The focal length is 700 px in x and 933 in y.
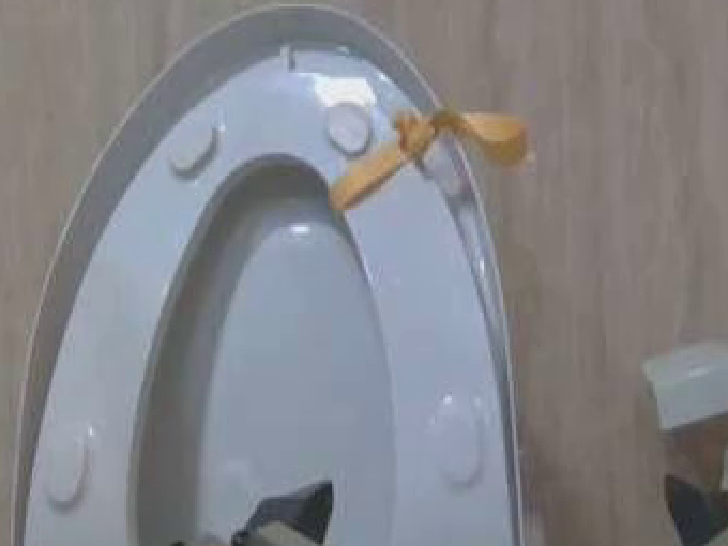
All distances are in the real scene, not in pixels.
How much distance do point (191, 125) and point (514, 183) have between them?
397 millimetres

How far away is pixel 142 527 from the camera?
569 mm

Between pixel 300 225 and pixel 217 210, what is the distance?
68 millimetres

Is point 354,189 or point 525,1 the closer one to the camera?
point 354,189

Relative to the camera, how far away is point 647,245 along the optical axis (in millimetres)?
810

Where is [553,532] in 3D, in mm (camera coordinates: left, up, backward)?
(-238, -243, -839)

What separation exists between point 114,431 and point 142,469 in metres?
0.03

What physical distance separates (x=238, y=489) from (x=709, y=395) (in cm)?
46.5

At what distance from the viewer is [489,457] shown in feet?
1.59

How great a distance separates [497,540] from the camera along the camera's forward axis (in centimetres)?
47.4

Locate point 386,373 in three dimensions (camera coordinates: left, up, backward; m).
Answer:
(-0.021, -0.061, -0.574)

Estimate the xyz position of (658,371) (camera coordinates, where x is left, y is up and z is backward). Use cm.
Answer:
(-32.6, -8.1, -72.7)

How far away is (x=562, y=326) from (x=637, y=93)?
0.23m

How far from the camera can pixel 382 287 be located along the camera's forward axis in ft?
1.75

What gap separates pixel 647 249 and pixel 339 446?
450 mm

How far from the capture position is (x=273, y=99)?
1.978ft

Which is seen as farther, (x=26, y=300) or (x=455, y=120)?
(x=26, y=300)

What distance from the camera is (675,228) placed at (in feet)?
2.63

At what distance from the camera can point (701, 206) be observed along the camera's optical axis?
0.79 m

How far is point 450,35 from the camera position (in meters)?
0.84

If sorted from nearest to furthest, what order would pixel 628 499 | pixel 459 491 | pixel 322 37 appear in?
pixel 459 491 → pixel 322 37 → pixel 628 499

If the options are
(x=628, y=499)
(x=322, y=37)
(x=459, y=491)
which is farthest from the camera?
(x=628, y=499)

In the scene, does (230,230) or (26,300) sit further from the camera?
(26,300)
